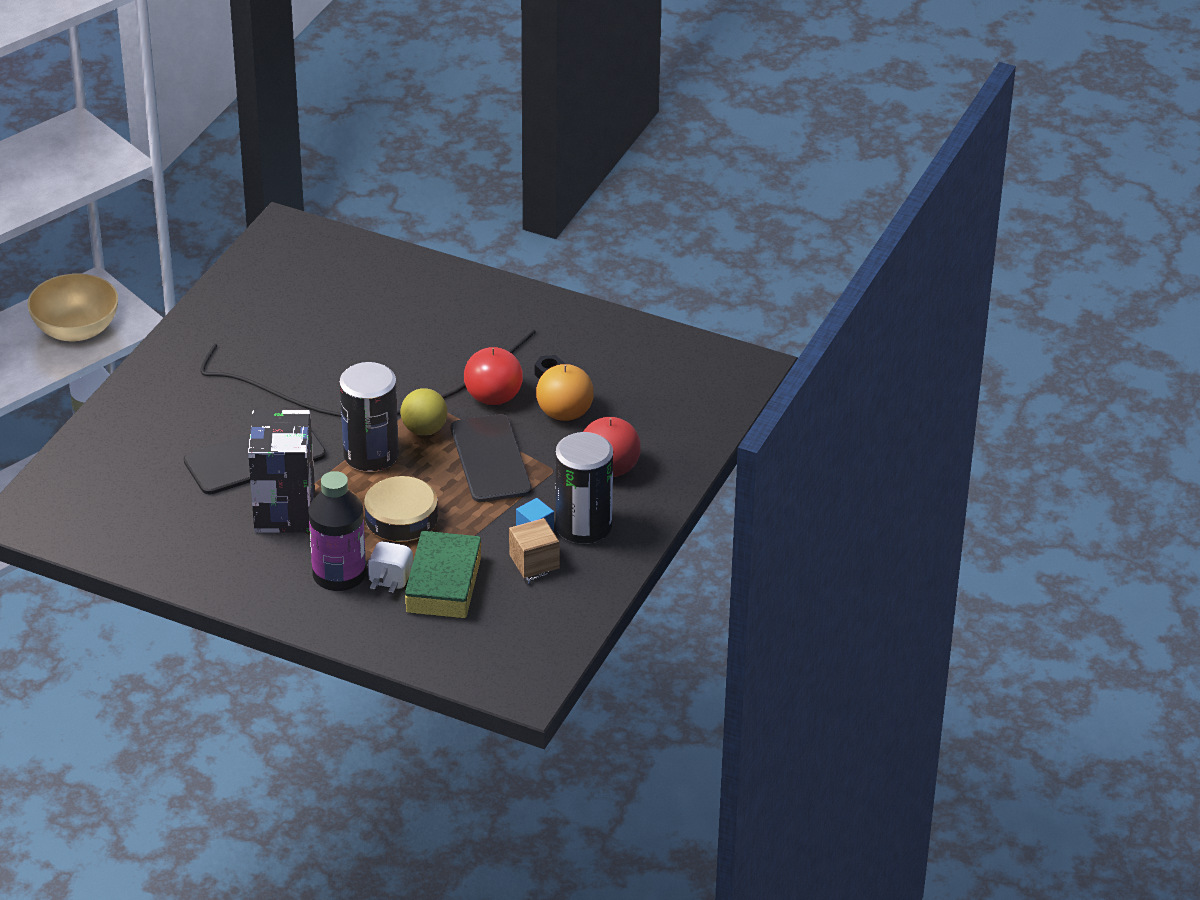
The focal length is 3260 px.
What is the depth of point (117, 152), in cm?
485.5
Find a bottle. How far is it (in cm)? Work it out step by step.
Position in the image: (337, 535)
Edges: (310, 532), (363, 529)
Span in pixels = sqrt((363 - 310)^2 + (532 - 529)^2) = 53 px
Actual span: about 6.0 cm
Distance = focal length * actual span / span in pixels = 3260 * 6.0 / 53 = 369.1 cm
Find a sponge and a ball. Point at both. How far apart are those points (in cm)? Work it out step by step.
Sponge: at (443, 574), depth: about 370.2 cm
Ball: at (424, 411), depth: about 389.8 cm
Difference in the image plane: about 19.0 cm
Depth difference = 389.8 - 370.2 = 19.6 cm
Straight-line distance = sqrt(difference in the image plane^2 + depth difference^2) = sqrt(19.0^2 + 19.6^2) = 27.3 cm
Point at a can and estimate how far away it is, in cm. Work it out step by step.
Position in the image: (584, 488)
Edges: (584, 432), (584, 543)
Span in pixels = 543 - 432 = 111 px
Actual span: about 13.2 cm
Distance = focal length * actual span / span in pixels = 3260 * 13.2 / 111 = 387.7 cm
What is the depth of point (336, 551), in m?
3.69
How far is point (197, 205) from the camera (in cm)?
580.9
